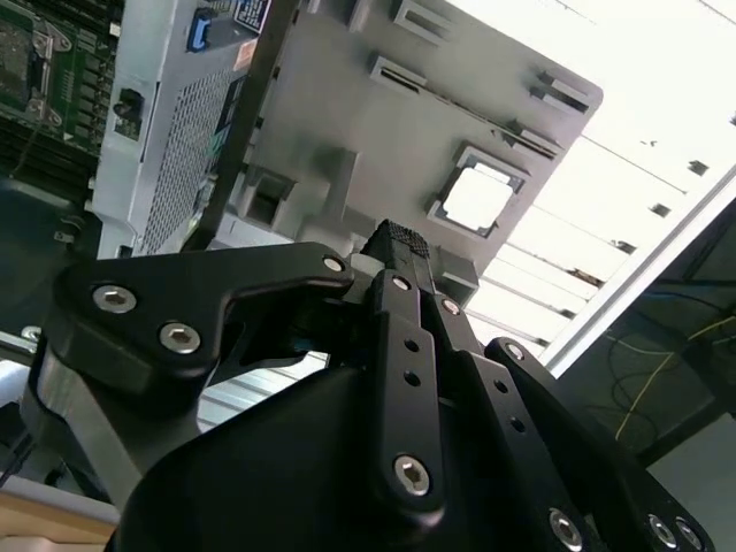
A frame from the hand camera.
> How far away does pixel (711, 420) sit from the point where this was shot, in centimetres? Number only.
162.8
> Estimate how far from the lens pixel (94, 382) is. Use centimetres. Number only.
7.0
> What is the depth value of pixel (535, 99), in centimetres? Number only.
32.4
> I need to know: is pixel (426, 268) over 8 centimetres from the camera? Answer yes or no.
Yes
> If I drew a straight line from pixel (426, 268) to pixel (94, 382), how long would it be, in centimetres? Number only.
10.4
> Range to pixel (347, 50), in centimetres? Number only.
31.2
